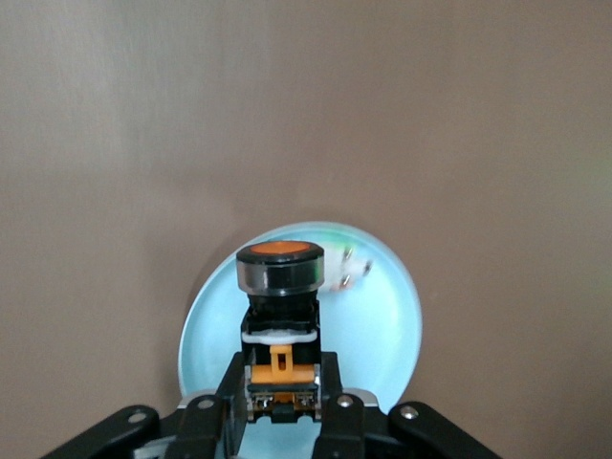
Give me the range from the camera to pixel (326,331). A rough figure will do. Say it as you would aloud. Twenty-nine centimetres.
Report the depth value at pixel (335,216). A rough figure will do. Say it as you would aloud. Twenty-eight centimetres.
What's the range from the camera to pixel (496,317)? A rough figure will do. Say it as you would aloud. Thirty-five centimetres.
